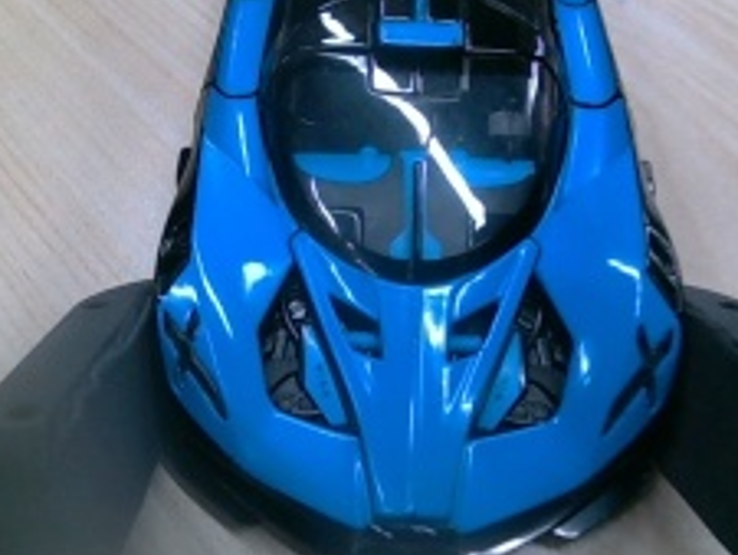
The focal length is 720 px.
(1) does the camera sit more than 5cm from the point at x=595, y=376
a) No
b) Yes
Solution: b)
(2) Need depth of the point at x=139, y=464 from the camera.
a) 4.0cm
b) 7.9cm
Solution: b)
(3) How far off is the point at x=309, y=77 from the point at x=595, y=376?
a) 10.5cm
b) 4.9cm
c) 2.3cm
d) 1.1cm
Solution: b)
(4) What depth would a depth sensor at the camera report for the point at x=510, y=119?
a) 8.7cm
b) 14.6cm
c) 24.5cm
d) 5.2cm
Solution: a)
